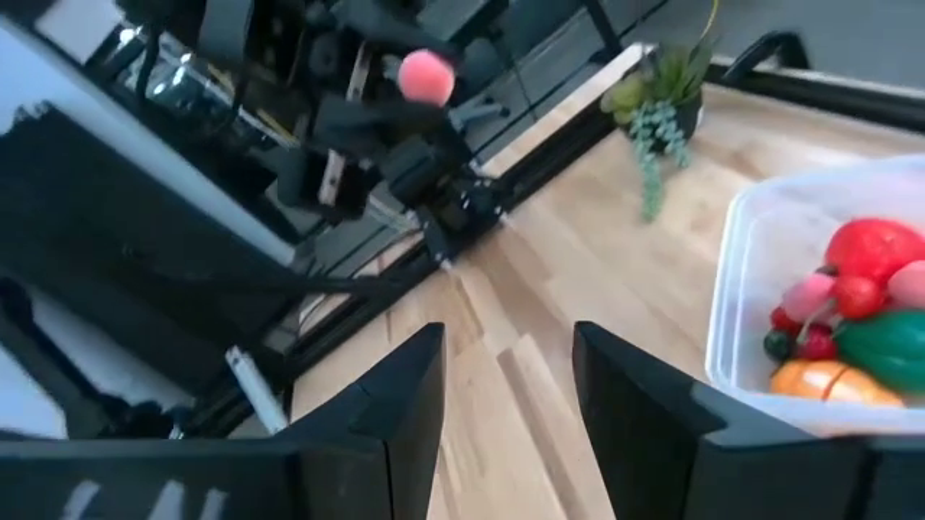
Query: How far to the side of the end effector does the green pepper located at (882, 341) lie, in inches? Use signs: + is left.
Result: -8.7
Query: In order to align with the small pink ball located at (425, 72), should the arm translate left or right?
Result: left
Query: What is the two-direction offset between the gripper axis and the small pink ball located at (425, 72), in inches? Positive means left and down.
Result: (1.6, -2.5)
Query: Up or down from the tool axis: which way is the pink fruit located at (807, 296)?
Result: down
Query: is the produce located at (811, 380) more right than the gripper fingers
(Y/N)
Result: Y
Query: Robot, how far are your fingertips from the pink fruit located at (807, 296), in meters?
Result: 0.284
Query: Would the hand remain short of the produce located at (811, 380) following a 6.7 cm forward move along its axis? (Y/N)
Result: Y
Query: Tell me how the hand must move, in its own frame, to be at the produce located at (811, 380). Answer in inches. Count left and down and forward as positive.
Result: (-7.6, 4.4, 5.7)
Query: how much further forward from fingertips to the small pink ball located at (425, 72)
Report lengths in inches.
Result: 8.6
